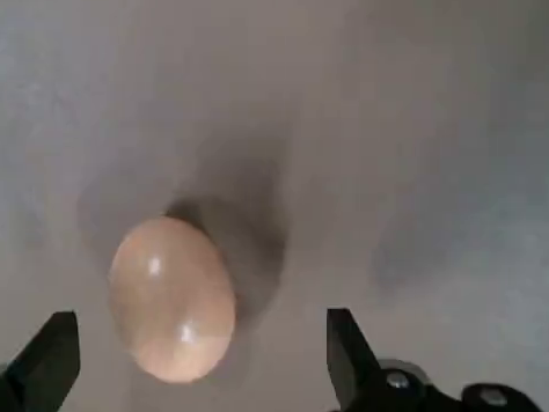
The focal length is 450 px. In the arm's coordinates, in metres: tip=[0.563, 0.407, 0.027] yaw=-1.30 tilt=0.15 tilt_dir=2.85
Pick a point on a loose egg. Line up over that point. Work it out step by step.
Loose egg: at (171, 298)
Where the gripper would land: (206, 315)
Error right in the picture ≈ -0.010 m
Error up in the picture ≈ 0.011 m
Picture right, in the arm's axes = (cos(yaw), sin(yaw)) = (cos(-1.30), sin(-1.30)) = (0.267, -0.964)
Picture up, in the arm's axes = (-sin(yaw), cos(yaw)) = (0.964, 0.267)
Move = error right * picture right + error up * picture up = -0.010 * (0.267, -0.964) + 0.011 * (0.964, 0.267) = (0.008, 0.013) m
Goal = tip + move = (0.563, 0.407) + (0.008, 0.013) = (0.571, 0.420) m
Length of the move = sqrt(0.008^2 + 0.013^2) = 0.015 m
Lined up before moving (within 0.02 m)? 0.015 < 0.02, so yes
